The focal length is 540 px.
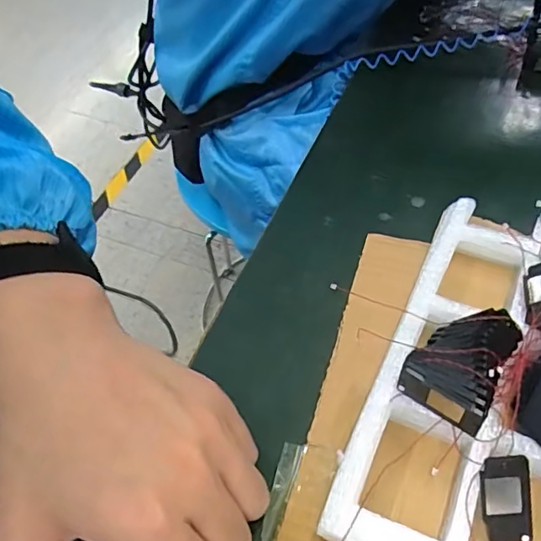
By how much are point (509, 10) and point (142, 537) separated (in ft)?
1.69

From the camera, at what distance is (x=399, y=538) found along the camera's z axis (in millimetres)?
215

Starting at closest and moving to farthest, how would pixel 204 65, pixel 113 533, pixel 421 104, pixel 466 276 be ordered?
pixel 113 533 → pixel 466 276 → pixel 421 104 → pixel 204 65

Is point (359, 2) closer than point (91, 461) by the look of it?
No

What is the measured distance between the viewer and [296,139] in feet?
1.70

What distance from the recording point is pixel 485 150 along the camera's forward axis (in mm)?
405

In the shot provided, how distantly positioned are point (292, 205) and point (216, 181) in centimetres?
24.8

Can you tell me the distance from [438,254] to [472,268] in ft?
0.10

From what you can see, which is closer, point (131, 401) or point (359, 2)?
point (131, 401)

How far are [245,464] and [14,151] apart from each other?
7.70 inches

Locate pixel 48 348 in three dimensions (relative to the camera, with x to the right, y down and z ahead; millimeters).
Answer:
(-91, 32, 224)

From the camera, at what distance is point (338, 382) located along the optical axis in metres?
0.28

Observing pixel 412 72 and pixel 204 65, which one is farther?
pixel 204 65

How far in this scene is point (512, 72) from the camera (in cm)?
44.8

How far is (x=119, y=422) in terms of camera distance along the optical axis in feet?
0.70

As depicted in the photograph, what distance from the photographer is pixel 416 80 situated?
0.44 metres

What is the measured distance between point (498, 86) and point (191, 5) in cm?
28.1

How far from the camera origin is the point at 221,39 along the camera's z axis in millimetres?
497

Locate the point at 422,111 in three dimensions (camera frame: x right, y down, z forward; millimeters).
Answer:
(120, -126, 423)

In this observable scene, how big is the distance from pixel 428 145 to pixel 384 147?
3.7 cm

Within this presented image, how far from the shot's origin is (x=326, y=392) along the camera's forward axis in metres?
0.28

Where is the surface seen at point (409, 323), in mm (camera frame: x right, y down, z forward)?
(71, 27, 270)

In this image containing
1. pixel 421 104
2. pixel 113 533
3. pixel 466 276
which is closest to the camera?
pixel 113 533
